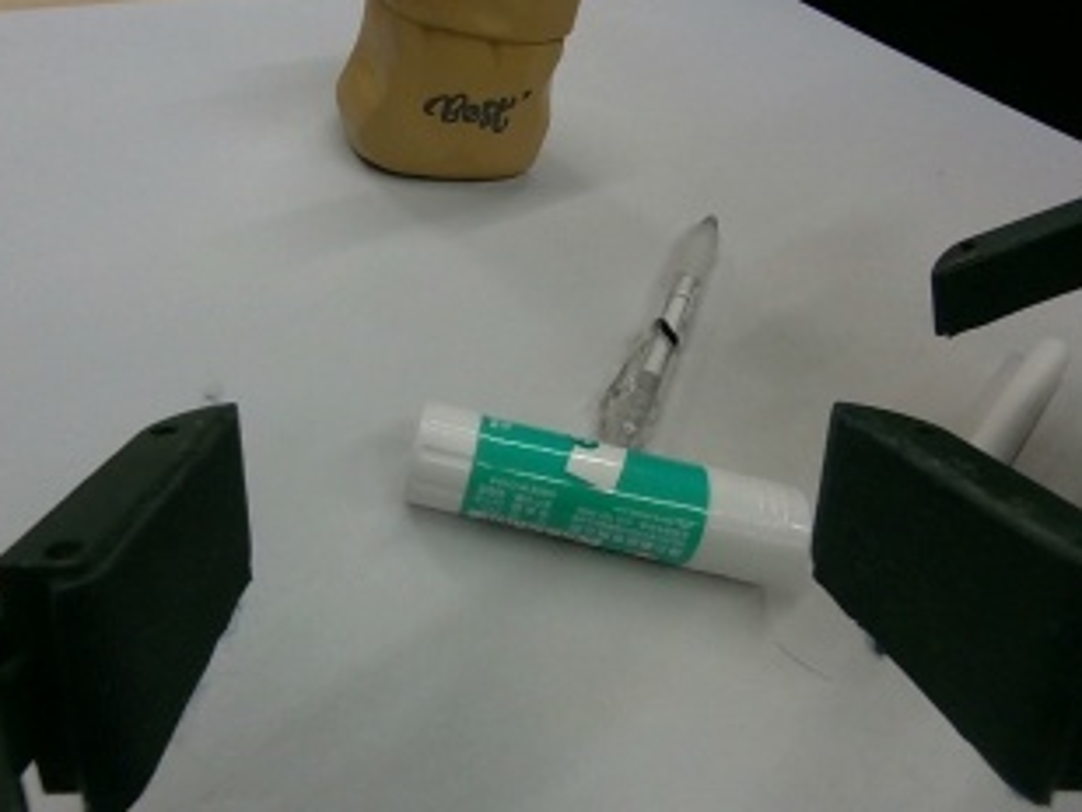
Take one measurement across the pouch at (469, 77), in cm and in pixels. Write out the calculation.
Real size ≈ 7.8 cm
Opposite edges: (341, 77), (551, 77)
Size in pixels = 551 - 341 = 210 px
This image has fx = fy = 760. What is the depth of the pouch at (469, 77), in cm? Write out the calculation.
Depth = focal length * real size / size in pixels = 760 * 7.8 / 210 = 28.2 cm
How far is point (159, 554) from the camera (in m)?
0.074
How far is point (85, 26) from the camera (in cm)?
33.5
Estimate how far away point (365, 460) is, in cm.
19.8
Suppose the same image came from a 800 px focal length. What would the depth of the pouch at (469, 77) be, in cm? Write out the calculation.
Depth = focal length * real size / size in pixels = 800 * 7.8 / 210 = 29.7 cm
